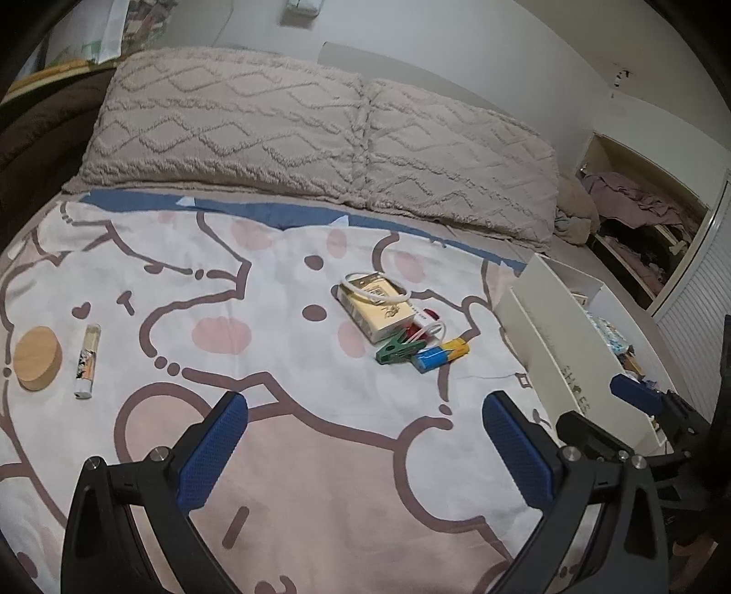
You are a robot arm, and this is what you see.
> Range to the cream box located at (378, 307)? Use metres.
0.289 metres or so.
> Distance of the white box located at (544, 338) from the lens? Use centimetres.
30.8 centimetres from the camera.
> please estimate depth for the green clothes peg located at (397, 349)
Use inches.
Roughly 10.5 inches.
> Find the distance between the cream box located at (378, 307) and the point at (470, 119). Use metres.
My estimate is 0.661 metres.
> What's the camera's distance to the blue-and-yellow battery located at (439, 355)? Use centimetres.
28.5 centimetres or so.
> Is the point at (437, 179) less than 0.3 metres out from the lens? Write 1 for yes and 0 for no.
0
